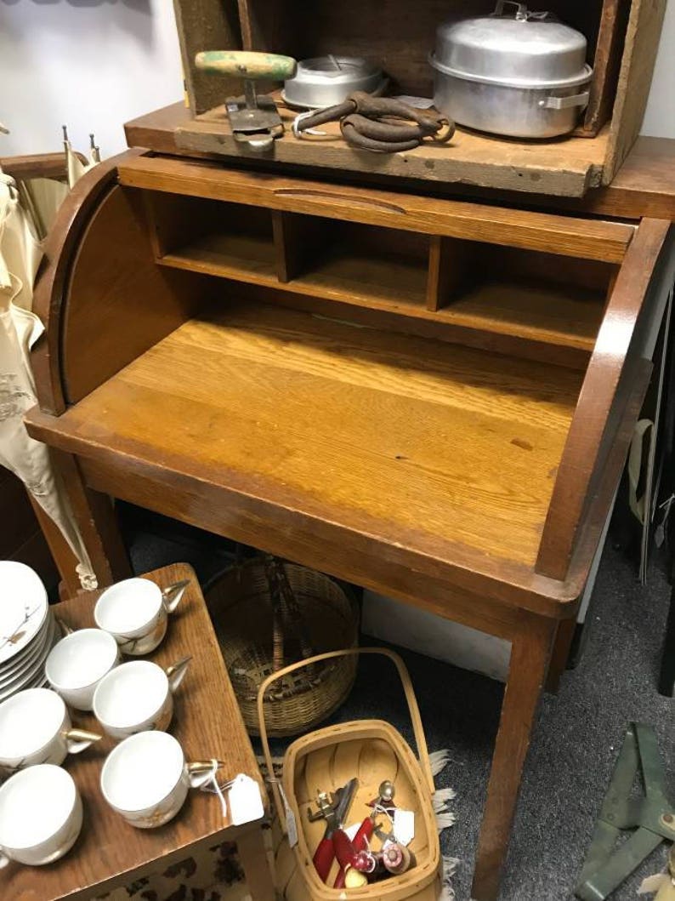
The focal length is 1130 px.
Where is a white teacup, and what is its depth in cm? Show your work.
Location: (150, 778)
Edge pixels: (102, 791), (218, 761)
Size in pixels = sqrt((218 - 102)^2 + (791 - 761)^2) = 120 px
Actual size: about 11.8 cm
Depth = focal length * actual size / size in pixels = 1130 * 11.8 / 120 = 111.1 cm
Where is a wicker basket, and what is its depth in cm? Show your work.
Location: (257, 645)
Edge pixels: (249, 561), (316, 724)
Size in pixels = sqrt((316 - 249)^2 + (724 - 561)^2) = 176 px
Actual size: about 26.3 cm
Depth = focal length * actual size / size in pixels = 1130 * 26.3 / 176 = 168.9 cm
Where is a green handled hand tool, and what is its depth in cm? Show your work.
Location: (252, 105)
Edge pixels: (235, 50), (269, 147)
Size in pixels = sqrt((269 - 235)^2 + (147 - 50)^2) = 103 px
Actual size: about 10.2 cm
Depth = focal length * actual size / size in pixels = 1130 * 10.2 / 103 = 111.9 cm
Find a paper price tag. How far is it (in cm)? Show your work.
Location: (289, 819)
Edge pixels: (280, 782), (294, 846)
Size in pixels = sqrt((294 - 280)^2 + (846 - 782)^2) = 66 px
Actual size: about 7.7 cm
Depth = focal length * actual size / size in pixels = 1130 * 7.7 / 66 = 131.8 cm
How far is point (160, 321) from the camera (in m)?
1.394
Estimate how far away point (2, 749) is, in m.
1.113
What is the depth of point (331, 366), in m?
1.337
